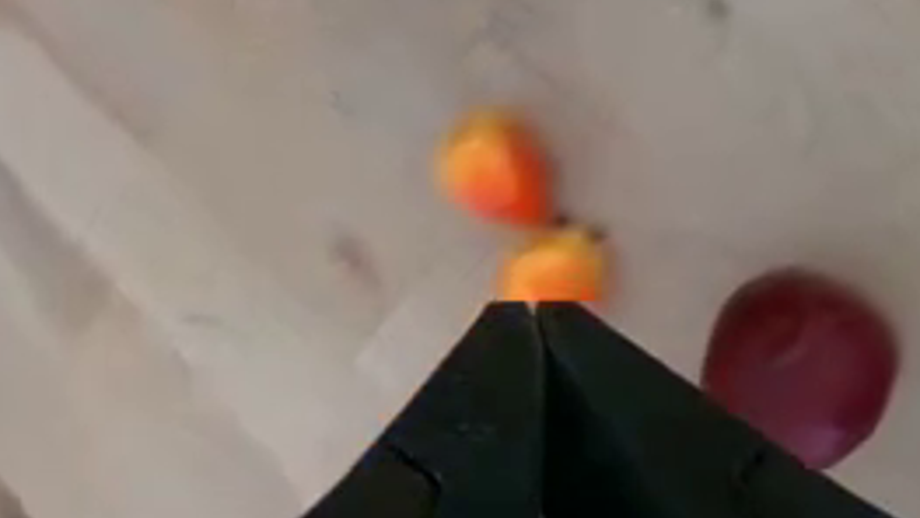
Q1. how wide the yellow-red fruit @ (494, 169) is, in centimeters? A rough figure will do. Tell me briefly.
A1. I'd put it at 3 centimetres.

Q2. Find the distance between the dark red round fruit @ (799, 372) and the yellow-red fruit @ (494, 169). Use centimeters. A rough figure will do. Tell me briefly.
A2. Looks like 9 centimetres.

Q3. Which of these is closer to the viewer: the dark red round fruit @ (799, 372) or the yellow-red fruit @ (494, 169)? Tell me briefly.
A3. The dark red round fruit is in front.

